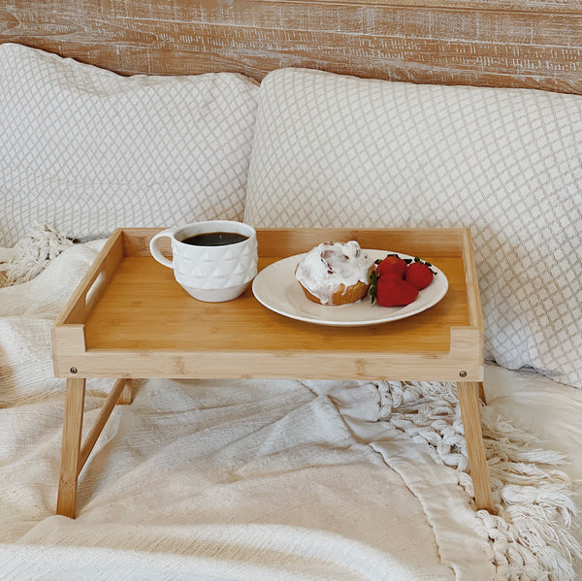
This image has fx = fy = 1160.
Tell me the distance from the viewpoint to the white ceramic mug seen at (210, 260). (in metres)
1.328 metres.
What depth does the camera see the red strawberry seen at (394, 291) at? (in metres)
1.315 metres.
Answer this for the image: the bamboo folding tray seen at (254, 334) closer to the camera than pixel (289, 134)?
Yes.
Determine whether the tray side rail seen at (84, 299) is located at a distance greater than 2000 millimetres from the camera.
No.
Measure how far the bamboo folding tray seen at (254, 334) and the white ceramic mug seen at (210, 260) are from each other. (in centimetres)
10.2 centimetres.
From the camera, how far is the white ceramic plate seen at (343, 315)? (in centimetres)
132.4 centimetres.
